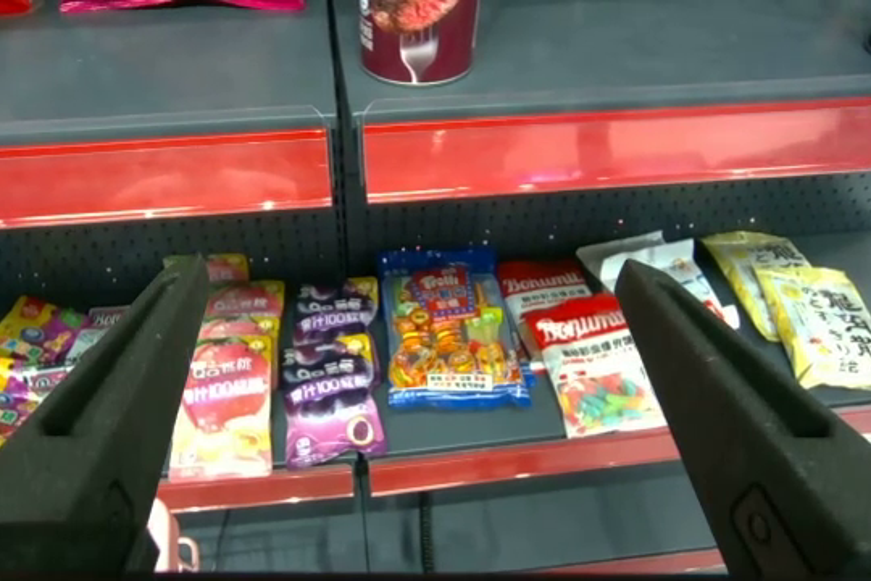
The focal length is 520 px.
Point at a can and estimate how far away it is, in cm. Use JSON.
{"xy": [418, 33], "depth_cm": 26.2}
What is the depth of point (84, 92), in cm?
27.8
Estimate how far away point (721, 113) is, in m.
0.26
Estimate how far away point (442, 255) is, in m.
0.71
